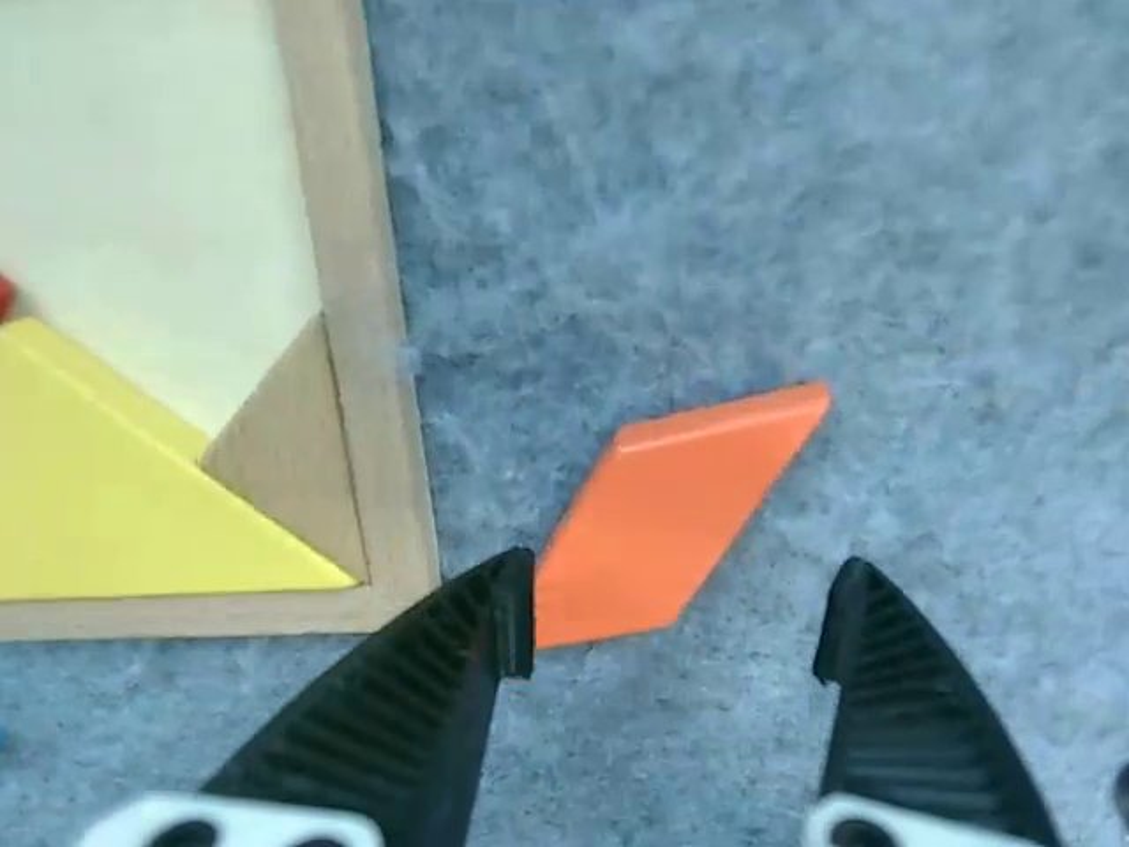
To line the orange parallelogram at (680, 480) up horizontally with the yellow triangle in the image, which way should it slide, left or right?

Left.

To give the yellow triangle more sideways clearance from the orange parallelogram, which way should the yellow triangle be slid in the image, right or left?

Left.

